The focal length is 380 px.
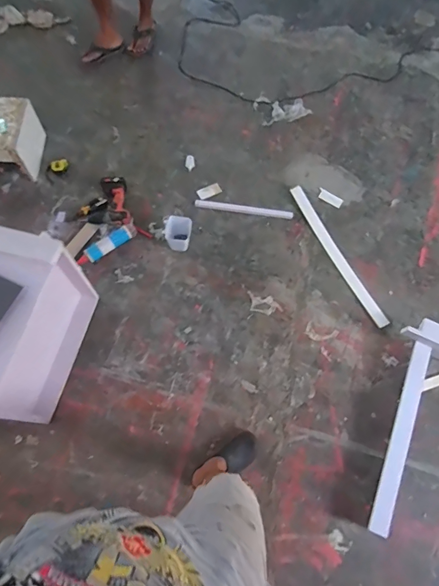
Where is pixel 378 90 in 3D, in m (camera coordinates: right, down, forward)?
(0.962, -1.228, 2.335)

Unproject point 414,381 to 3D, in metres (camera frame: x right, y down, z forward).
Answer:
(0.779, 0.355, 1.521)

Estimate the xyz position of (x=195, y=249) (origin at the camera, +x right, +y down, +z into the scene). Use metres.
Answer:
(-0.118, -0.210, 1.814)

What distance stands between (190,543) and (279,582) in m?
1.066

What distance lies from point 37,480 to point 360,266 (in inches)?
65.18

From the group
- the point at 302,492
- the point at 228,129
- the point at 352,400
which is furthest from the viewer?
the point at 228,129

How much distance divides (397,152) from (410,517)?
70.89 inches

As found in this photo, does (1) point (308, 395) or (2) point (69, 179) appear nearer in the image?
(1) point (308, 395)

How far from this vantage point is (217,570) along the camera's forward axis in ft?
1.777

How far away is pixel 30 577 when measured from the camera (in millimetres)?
299

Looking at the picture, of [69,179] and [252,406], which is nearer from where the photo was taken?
[252,406]

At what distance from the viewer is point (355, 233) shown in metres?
1.907

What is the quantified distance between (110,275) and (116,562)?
1450 mm

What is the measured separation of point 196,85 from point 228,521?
2281mm

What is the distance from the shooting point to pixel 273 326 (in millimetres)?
1666

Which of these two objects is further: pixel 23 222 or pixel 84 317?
pixel 23 222

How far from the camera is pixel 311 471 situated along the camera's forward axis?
1494 millimetres

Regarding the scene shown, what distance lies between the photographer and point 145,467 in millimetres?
1433

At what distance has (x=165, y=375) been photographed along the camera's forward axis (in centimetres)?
156.5

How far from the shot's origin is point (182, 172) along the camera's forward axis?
6.580ft

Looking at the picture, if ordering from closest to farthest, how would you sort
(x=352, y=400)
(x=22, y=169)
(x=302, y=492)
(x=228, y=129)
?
(x=302, y=492) < (x=352, y=400) < (x=22, y=169) < (x=228, y=129)

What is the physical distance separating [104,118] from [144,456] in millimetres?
1736

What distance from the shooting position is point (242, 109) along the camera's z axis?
218.4 centimetres
